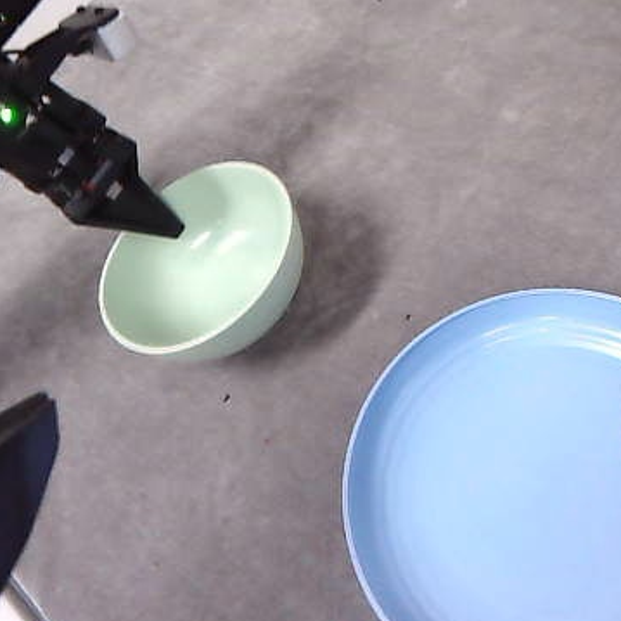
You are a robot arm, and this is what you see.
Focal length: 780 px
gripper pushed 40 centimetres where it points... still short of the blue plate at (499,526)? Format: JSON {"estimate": false}
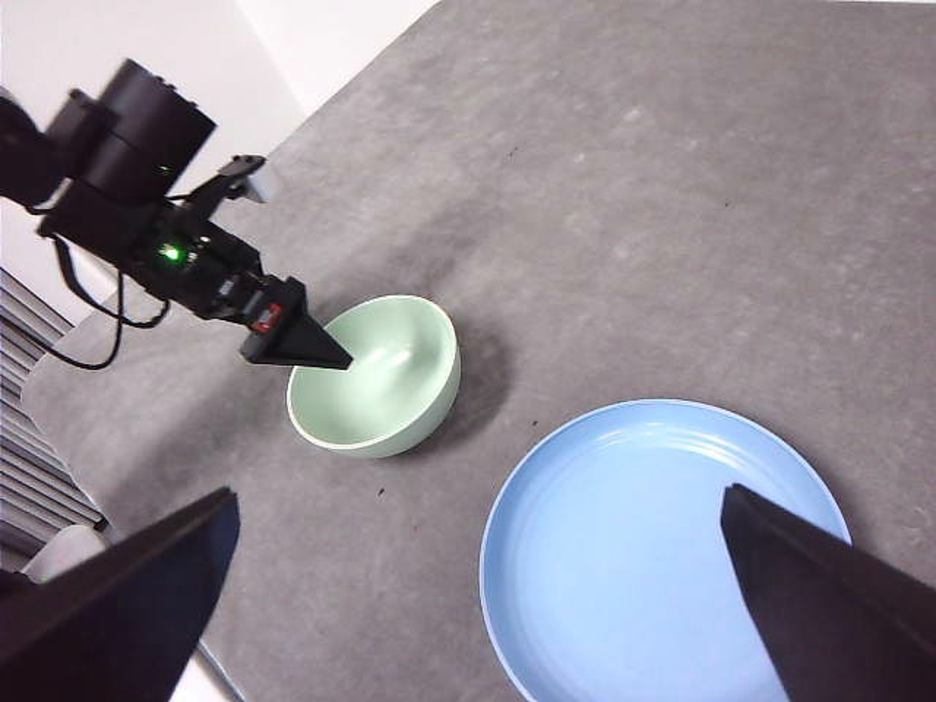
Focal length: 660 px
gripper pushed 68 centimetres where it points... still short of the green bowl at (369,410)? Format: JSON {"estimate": false}
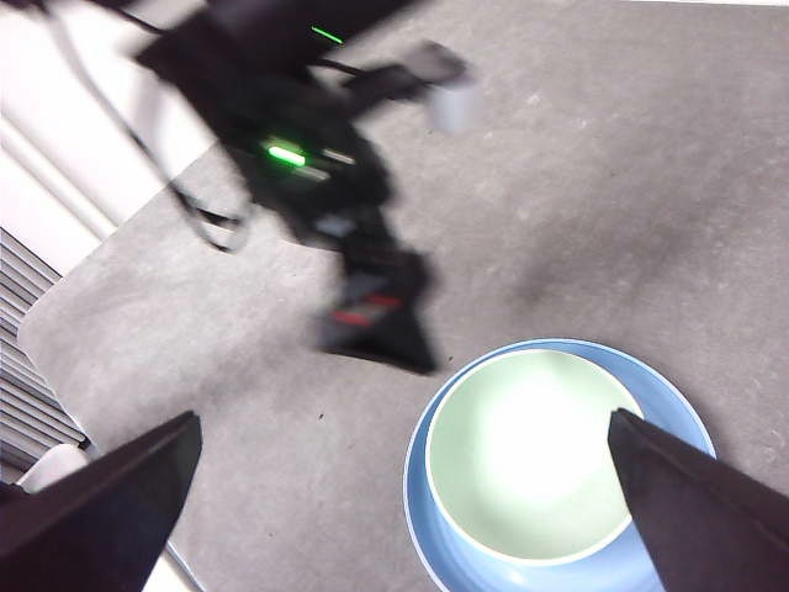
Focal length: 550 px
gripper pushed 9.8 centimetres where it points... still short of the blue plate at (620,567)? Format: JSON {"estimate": true}
